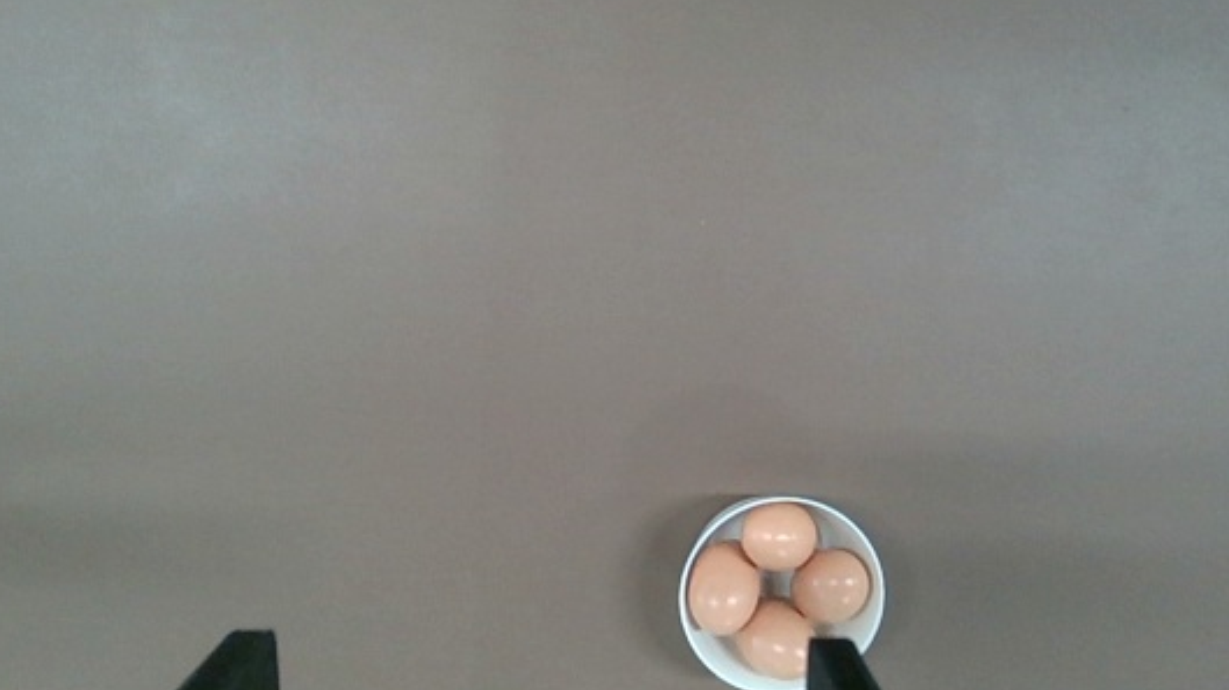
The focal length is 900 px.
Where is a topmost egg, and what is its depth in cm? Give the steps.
Pixel: (777, 528)
Opposite edges: (742, 536), (816, 536)
Apparent span = 816 - 742 = 74 px
Real span ≈ 4.4 cm
Depth = focal length · real span / apparent span = 900 · 4.4 / 74 = 53.5 cm
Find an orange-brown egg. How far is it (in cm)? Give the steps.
Pixel: (726, 581)
Opposite edges: (723, 542), (723, 635)
Apparent span = 635 - 542 = 93 px
Real span ≈ 5.2 cm
Depth = focal length · real span / apparent span = 900 · 5.2 / 93 = 50.3 cm
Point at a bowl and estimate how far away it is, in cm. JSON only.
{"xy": [839, 533], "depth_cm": 53.1}
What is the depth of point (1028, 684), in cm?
57.2
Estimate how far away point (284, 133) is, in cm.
53.1
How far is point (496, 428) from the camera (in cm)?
55.0
